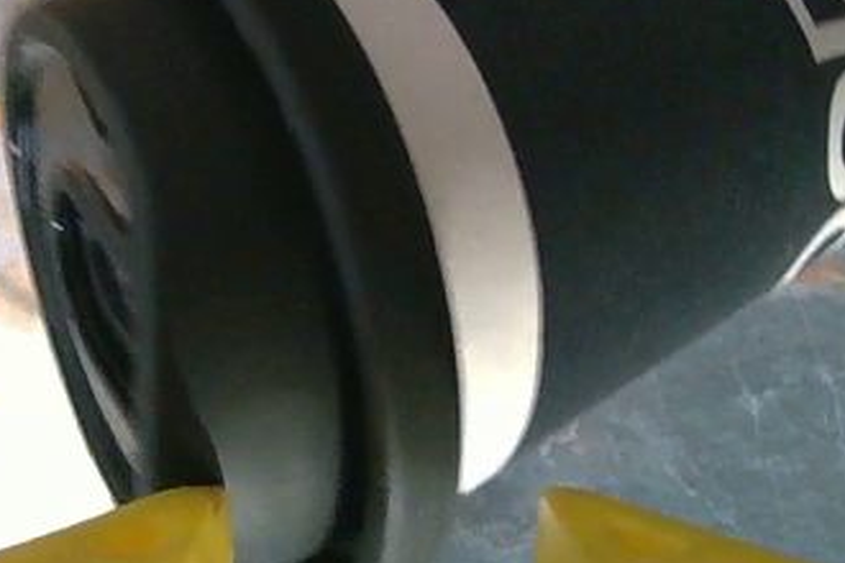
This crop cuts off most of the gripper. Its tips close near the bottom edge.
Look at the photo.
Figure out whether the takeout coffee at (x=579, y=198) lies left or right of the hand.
right
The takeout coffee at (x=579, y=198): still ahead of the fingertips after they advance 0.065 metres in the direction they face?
no
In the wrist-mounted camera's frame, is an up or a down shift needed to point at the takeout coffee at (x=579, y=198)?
up
